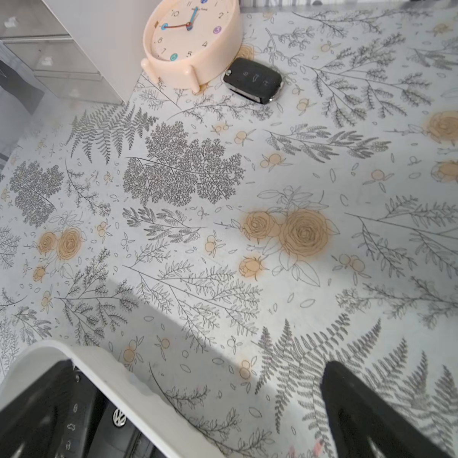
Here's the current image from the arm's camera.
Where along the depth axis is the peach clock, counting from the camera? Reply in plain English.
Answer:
Maybe 31.4 cm.
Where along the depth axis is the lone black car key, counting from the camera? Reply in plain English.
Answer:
Maybe 27.8 cm.
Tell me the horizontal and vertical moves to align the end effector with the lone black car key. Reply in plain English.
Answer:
Move 5.9 cm right and 9.9 cm up to align with the lone black car key.
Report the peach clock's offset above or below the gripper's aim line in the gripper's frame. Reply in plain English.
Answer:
Estimate: 14.1 cm up.
